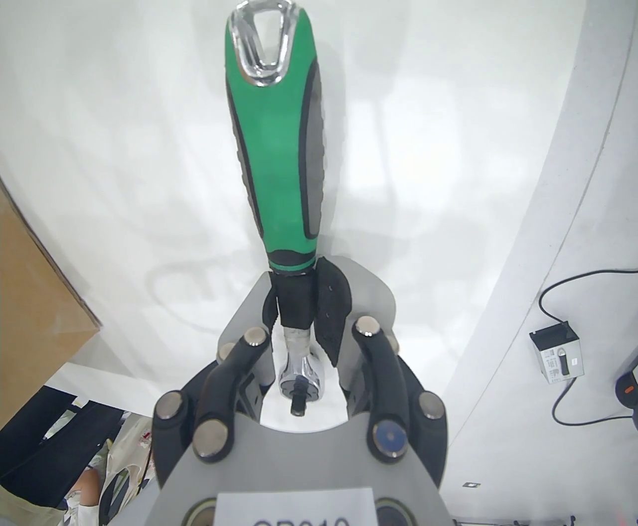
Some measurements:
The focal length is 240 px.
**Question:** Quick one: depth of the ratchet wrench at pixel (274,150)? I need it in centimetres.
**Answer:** 6.5 centimetres

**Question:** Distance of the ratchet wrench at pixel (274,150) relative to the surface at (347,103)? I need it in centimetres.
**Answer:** 3.8 centimetres

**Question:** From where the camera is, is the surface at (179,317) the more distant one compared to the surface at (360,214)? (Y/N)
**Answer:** Y

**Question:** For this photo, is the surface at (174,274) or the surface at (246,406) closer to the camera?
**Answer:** the surface at (246,406)

